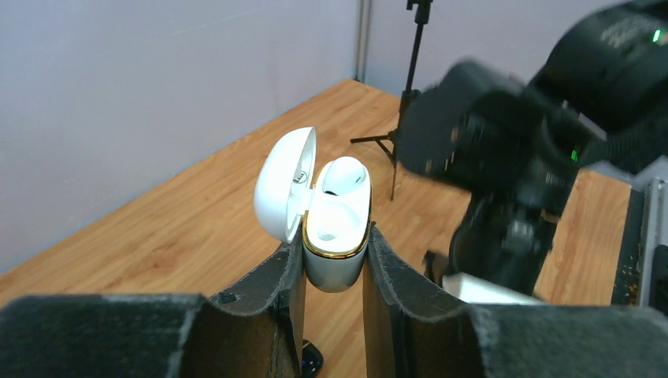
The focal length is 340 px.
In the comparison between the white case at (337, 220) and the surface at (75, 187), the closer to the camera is the white case at (337, 220).
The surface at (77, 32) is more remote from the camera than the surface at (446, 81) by 0.25 meters.
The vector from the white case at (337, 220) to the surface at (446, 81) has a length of 0.11 meters.
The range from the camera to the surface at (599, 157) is 0.18 meters.
